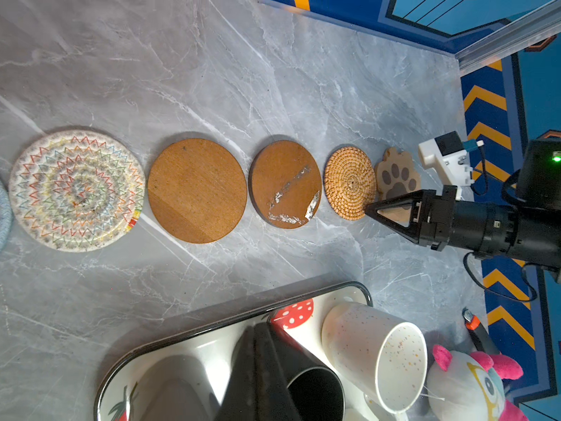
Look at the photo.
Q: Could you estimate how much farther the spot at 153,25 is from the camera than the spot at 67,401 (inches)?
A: 1.8 inches.
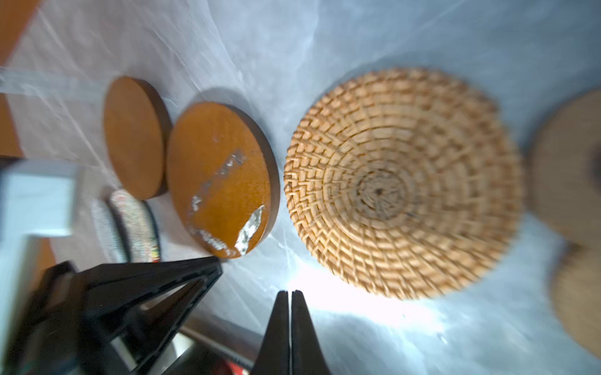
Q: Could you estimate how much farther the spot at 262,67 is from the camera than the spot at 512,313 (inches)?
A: 1.5 inches.
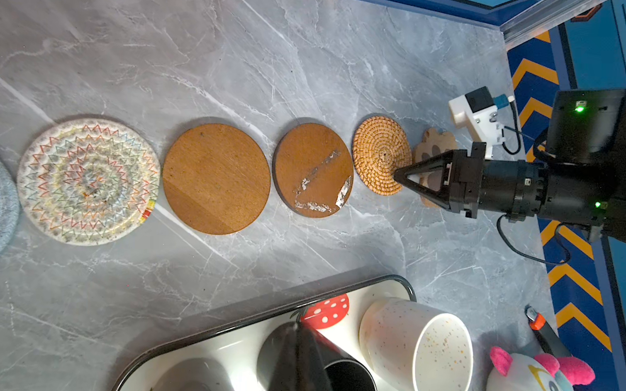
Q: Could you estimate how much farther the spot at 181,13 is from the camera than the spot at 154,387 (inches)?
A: 1.8 inches.
